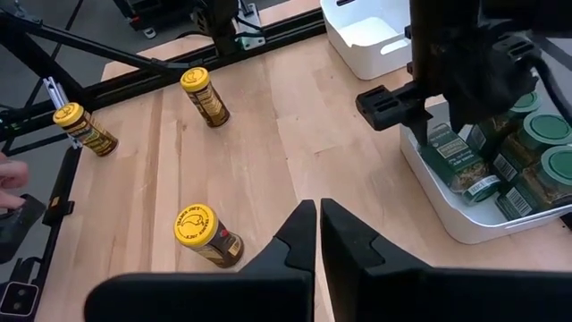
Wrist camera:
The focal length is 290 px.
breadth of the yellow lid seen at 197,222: 4.8 cm
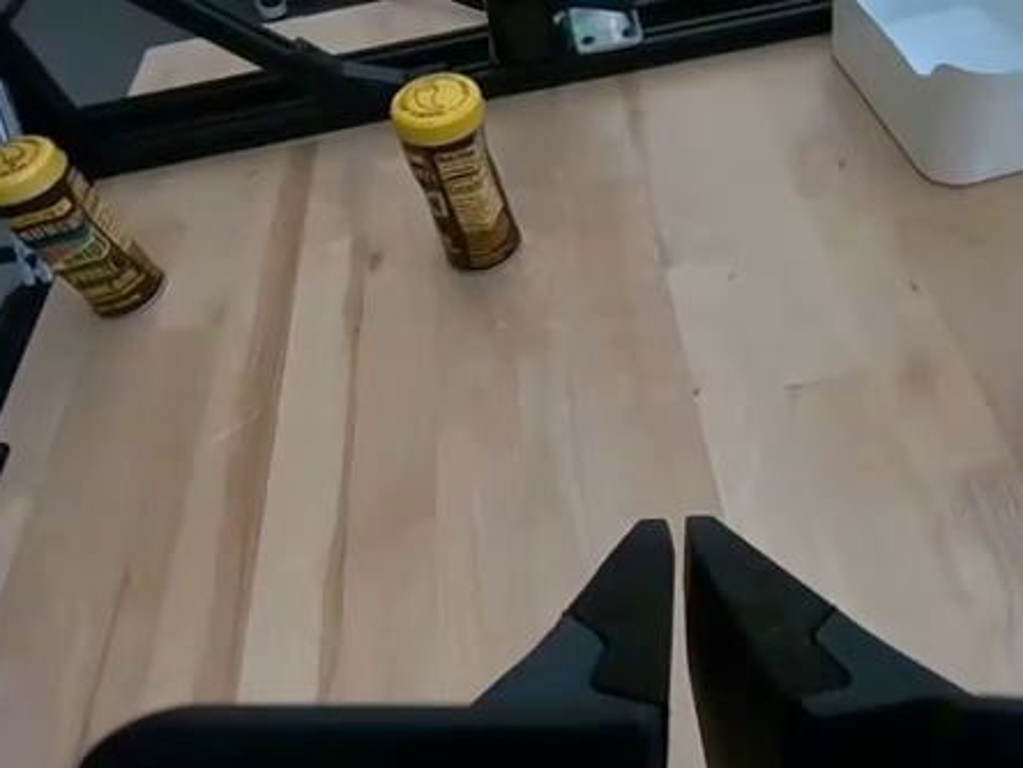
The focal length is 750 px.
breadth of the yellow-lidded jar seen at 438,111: 4.1 cm
